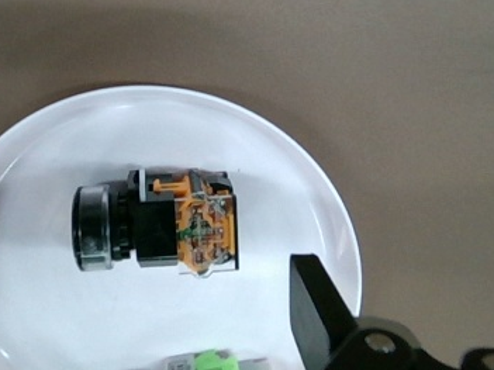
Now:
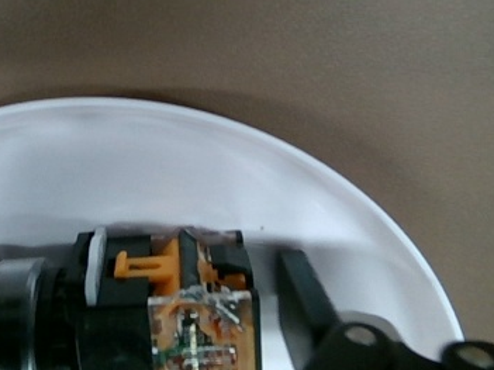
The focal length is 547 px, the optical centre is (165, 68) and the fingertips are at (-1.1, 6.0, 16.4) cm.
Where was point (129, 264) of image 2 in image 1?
[161, 185]
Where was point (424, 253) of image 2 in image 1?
[335, 186]
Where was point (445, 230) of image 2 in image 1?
[348, 173]
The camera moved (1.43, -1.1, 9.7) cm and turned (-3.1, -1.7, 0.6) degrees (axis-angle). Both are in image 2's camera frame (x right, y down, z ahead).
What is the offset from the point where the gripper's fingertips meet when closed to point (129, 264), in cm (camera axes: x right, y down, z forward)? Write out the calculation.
In image 1: (161, 185)
Lens distortion: small
Corrected for the turn = (161, 185) rotated by (3.1, 1.7, -0.6) degrees = (178, 154)
Parallax in y = 154 - 264 = -110 px
Pixels from centre = 154 - 68 = 86 px
Depth = (focal length × move down - pixels from centre × move ahead) / parallax = (547 × (-1.1) - 86 × 9.7) / (-110) = (-601.7 - 834.2) / (-110) = -1435.9 / (-110) = 13.1 cm
Right of the camera = (x - centre x) × depth / focal length = (129 - 165) × 13.1 / 547 = -0.9 cm
Down from the camera = (y - centre y) × depth / focal length = (264 - 68) × 13.1 / 547 = 4.7 cm
From the fingertips = (right, down, depth) - fingertips = (-0.9, 4.7, 13.1) - (-1.1, 6.0, 16.4) = (0.2, -1.3, -3.3) cm
Is that point where the fingertips would close? maybe
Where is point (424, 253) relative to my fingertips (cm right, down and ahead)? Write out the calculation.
In image 1: (335, 186)
Lens distortion: small
Corrected for the turn = (335, 186) rotated by (3.1, 1.7, -0.6) degrees = (352, 154)
Parallax in y = 154 - 253 = -99 px
Pixels from centre = 154 - 68 = 86 px
Depth = (focal length × move down - pixels from centre × move ahead) / parallax = (547 × (-1.1) - 86 × 9.7) / (-99) = (-601.7 - 834.2) / (-99) = -1435.9 / (-99) = 14.5 cm
Right of the camera ≈ 7.0 cm
Down from the camera ≈ 5.0 cm
From the fingertips = (right, down, depth) - fingertips = (7.0, 5.0, 14.5) - (-1.1, 6.0, 16.4) = (8.1, -1.0, -1.9) cm
Is that point where the fingertips would close? no
